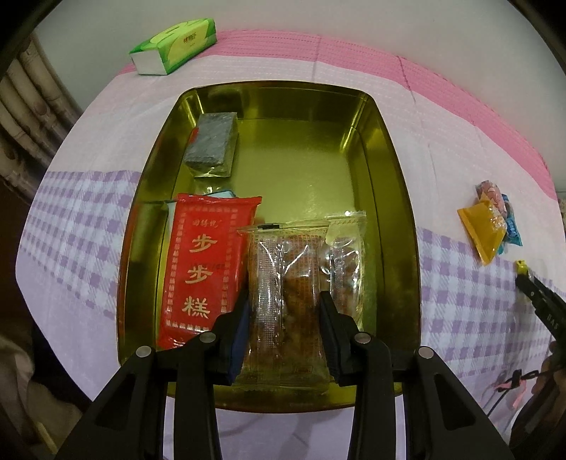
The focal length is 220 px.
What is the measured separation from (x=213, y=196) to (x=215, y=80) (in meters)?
0.196

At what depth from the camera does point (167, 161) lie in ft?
0.486

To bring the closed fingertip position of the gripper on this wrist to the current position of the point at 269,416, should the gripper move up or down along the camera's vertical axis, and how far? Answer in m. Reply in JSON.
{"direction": "down", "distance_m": 0.099}

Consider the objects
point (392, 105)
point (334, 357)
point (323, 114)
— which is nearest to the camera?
point (334, 357)

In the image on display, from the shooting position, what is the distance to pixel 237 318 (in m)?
0.090

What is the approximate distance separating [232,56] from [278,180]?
26.2cm

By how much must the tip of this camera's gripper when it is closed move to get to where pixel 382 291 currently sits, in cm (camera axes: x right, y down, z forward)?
(7.4, 0.4, 1.7)

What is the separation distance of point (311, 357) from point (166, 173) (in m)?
0.163

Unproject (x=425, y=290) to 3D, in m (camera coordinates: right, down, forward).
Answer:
(0.117, 0.042, 0.150)

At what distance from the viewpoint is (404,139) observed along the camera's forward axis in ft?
0.646

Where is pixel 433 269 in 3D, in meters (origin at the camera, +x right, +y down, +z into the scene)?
(0.129, 0.026, 0.155)

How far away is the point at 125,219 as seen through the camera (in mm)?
158

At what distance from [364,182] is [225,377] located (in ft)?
0.574

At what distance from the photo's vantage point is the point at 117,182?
170 mm

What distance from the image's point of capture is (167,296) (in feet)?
0.385

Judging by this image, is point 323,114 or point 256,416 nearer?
point 256,416

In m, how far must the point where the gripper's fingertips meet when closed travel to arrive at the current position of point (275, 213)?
0.066

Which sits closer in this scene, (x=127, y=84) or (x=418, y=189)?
(x=418, y=189)

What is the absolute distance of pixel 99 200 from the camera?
0.165 metres

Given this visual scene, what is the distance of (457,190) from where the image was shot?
0.596 ft

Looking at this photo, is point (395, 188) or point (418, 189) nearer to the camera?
point (395, 188)

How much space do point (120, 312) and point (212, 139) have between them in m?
0.142

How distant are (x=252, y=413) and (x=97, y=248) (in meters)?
0.196

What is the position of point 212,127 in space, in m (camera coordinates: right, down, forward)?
(-0.060, -0.094, 0.159)

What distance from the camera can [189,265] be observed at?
12.3 cm

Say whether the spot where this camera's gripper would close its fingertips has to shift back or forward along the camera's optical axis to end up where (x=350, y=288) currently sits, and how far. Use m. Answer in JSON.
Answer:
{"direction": "back", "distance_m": 0.019}

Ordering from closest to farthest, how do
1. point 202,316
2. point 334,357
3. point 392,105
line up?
point 334,357, point 202,316, point 392,105
